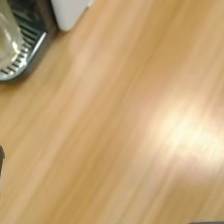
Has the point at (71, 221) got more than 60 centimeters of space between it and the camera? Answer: no
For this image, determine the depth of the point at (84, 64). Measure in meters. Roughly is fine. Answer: It's about 0.36 meters away.
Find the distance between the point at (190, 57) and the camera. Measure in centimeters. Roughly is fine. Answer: Close to 36 centimeters.
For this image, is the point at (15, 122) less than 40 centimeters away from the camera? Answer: yes
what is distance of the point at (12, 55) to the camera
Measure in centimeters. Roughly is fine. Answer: I'd say 32 centimeters.
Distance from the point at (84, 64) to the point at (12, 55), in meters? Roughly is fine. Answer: That's roughly 0.08 meters.
